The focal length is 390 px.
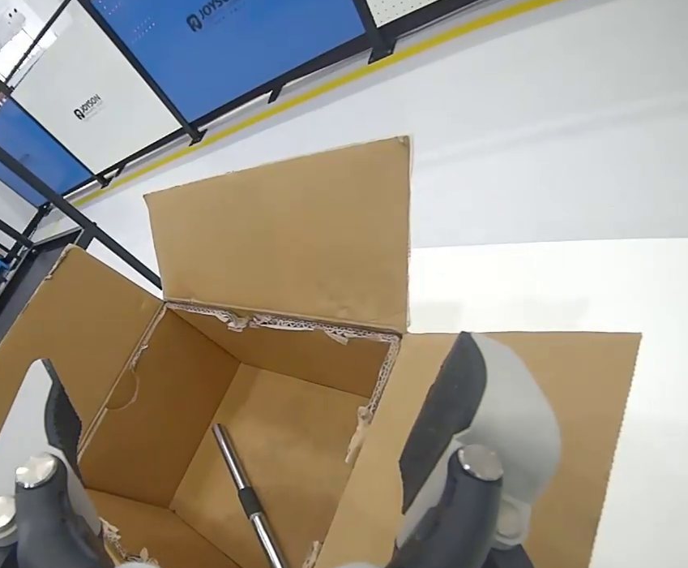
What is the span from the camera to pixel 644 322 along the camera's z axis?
369 millimetres

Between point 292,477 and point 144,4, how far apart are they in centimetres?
269.3

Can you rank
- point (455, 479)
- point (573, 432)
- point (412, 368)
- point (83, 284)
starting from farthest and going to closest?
point (83, 284), point (412, 368), point (573, 432), point (455, 479)

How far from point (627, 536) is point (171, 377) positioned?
44.8cm

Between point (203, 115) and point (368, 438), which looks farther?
point (203, 115)

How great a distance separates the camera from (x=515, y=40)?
1726 mm

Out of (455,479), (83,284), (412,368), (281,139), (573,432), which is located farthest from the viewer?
(281,139)

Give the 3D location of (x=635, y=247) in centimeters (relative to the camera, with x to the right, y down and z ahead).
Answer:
(27.1, -3.1, 41.0)

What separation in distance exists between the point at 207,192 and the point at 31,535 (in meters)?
0.337

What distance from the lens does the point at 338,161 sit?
0.911 feet

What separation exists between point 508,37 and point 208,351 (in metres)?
1.872

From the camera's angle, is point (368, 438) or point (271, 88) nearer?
point (368, 438)

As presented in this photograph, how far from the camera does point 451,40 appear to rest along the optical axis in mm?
1945

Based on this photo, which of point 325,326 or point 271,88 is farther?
point 271,88

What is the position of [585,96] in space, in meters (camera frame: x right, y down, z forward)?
(0.760, -0.582, 1.390)

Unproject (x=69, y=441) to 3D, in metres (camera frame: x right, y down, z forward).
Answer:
(-0.065, 0.038, 0.080)

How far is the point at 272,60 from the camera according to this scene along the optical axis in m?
2.320

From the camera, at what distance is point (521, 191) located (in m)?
1.264

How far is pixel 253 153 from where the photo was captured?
217.5cm

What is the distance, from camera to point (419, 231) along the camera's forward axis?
52.39 inches

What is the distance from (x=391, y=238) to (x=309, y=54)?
2.367 meters

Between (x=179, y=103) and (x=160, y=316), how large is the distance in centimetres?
271.9

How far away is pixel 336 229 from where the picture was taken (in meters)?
0.289
